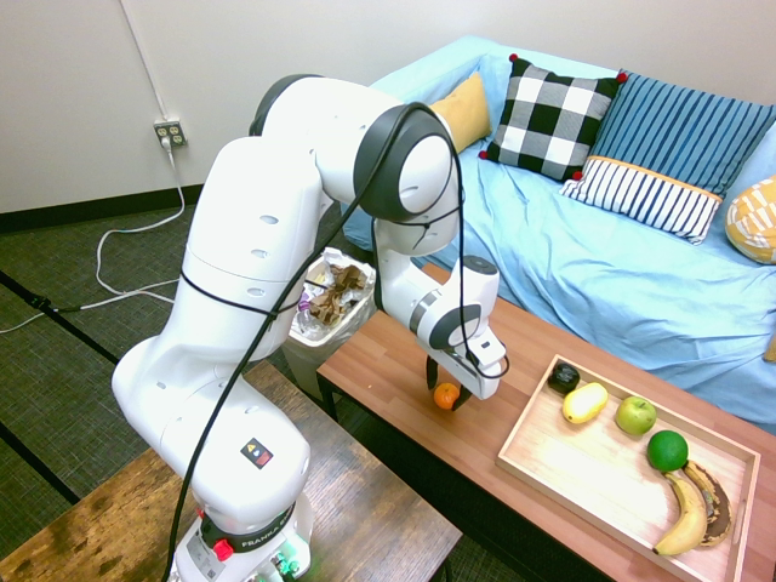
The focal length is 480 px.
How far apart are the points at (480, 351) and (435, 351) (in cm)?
12.9
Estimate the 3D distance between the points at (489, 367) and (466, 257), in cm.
20.8
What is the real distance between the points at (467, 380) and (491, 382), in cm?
5.3
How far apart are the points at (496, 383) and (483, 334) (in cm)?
9.9
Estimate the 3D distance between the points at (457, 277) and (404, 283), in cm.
8.9
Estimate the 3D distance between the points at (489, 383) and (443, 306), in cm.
20.6
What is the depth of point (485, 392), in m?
0.89
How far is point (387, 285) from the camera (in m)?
0.81
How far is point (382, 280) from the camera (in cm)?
81.0
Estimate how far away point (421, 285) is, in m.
0.80
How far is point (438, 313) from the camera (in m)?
0.76
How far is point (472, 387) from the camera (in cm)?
91.2
